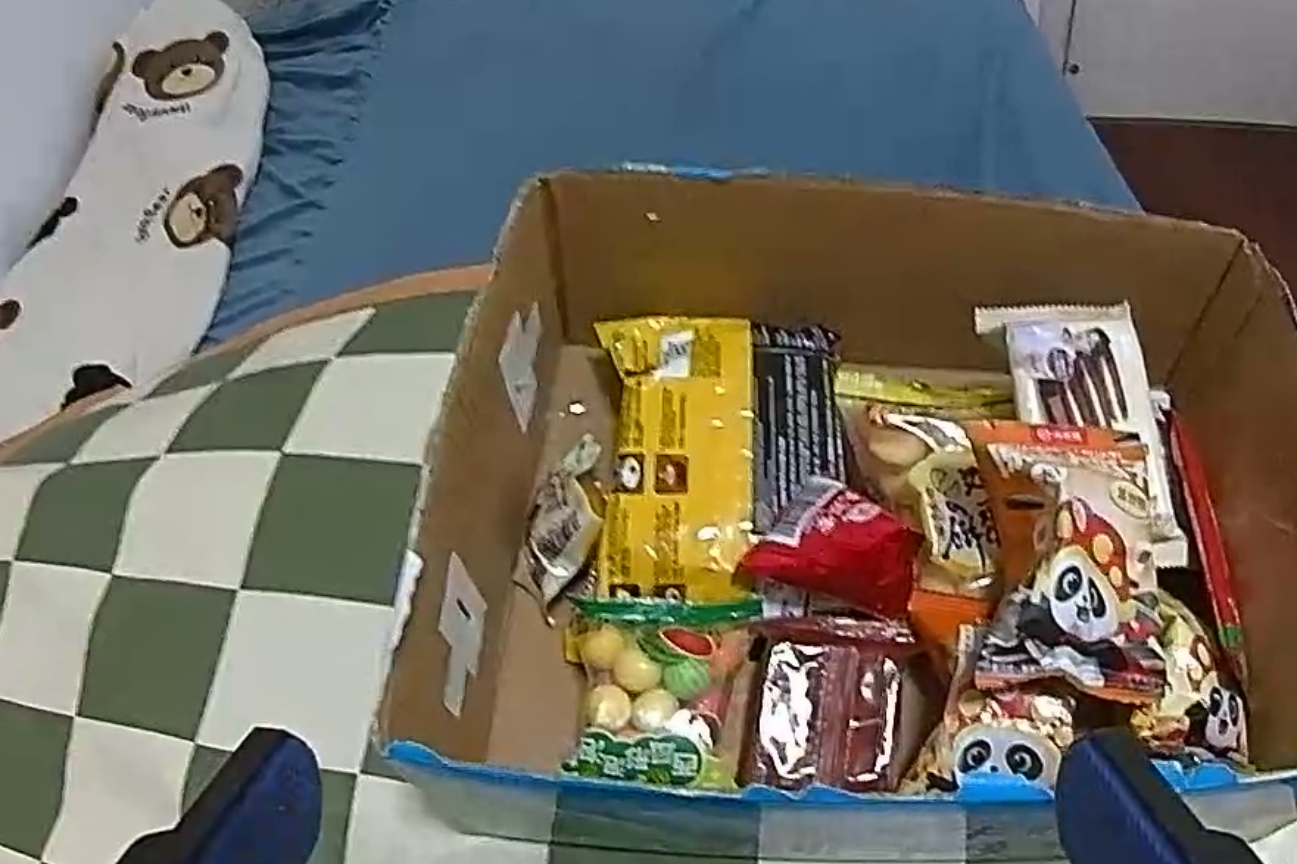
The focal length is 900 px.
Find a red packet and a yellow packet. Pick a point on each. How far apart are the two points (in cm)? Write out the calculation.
Red packet: pixel (832, 548), depth ≈ 31.5 cm
Yellow packet: pixel (677, 459), depth ≈ 36.0 cm
Difference in the image plane ≈ 6.3 cm
Depth difference = 36.0 - 31.5 = 4.5 cm
Distance = sqrt(difference in the image plane^2 + depth difference^2) = sqrt(6.3^2 + 4.5^2) = 7.7 cm
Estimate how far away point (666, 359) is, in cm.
38.6
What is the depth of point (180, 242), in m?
1.062
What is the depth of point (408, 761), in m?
0.229
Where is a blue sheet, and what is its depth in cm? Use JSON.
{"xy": [677, 91], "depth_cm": 119.7}
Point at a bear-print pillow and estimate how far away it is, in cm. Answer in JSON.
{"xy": [118, 224], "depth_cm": 104.6}
